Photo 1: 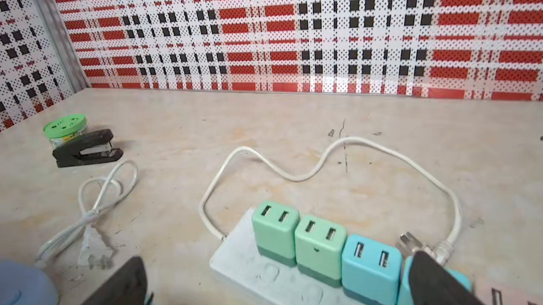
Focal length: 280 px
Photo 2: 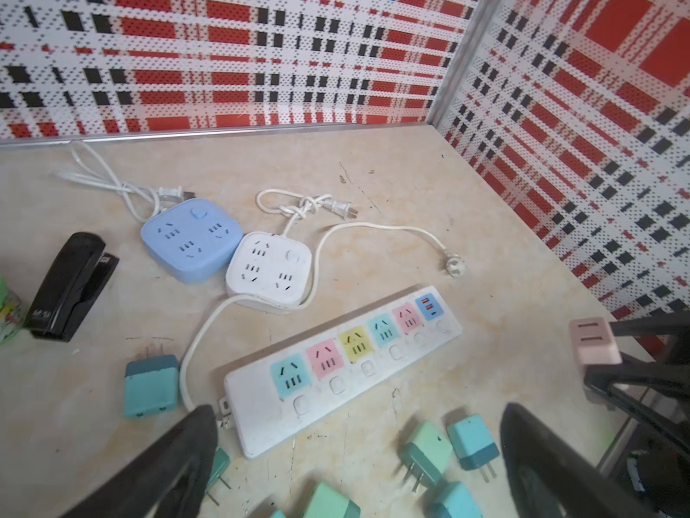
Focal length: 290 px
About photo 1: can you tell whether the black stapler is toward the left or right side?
left
